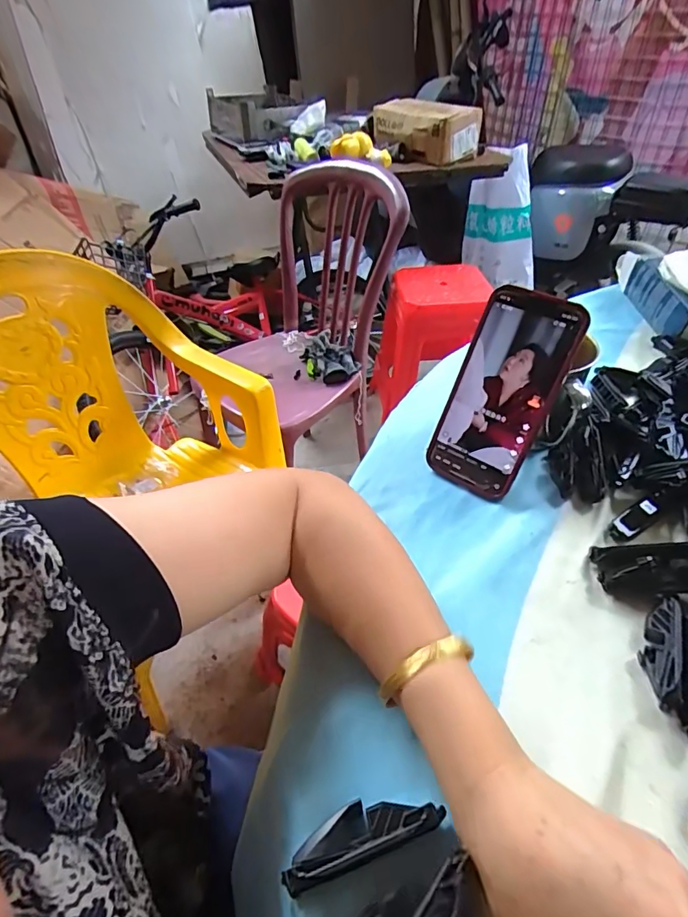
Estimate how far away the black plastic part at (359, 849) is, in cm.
23.6
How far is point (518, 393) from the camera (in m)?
0.377
